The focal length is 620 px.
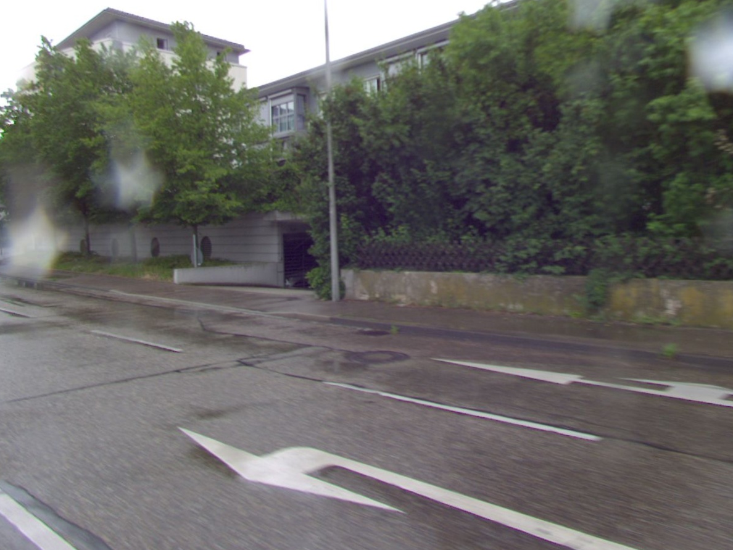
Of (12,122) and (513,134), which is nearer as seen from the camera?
(513,134)

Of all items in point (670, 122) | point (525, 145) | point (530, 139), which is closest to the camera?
point (670, 122)

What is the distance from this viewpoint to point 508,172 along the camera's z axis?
11.0 m

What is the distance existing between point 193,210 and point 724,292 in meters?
16.9

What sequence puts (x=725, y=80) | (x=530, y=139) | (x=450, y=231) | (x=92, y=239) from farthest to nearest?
1. (x=92, y=239)
2. (x=450, y=231)
3. (x=530, y=139)
4. (x=725, y=80)

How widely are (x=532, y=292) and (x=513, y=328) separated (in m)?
0.75

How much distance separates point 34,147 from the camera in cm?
2526

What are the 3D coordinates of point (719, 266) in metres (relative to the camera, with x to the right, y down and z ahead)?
(5.00, -0.12, 8.60)

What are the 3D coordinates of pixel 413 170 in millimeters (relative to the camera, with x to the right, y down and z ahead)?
(955, -2073, 12419)

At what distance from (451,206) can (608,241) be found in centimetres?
338

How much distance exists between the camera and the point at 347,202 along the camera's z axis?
13.4m

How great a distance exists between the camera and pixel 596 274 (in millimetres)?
9837

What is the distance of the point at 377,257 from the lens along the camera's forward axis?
43.1 feet

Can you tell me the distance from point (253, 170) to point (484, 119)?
38.2 ft

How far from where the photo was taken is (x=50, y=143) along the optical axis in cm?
2510

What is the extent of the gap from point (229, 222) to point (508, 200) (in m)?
13.5

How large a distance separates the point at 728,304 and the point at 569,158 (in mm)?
3200

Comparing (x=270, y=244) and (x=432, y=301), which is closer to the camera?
(x=432, y=301)

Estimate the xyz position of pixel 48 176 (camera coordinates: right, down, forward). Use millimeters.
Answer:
(-14503, -4374, 28300)

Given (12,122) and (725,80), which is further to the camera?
(12,122)

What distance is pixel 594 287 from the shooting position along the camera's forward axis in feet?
31.8

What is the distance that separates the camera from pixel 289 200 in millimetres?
22420

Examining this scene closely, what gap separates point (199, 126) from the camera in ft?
64.9
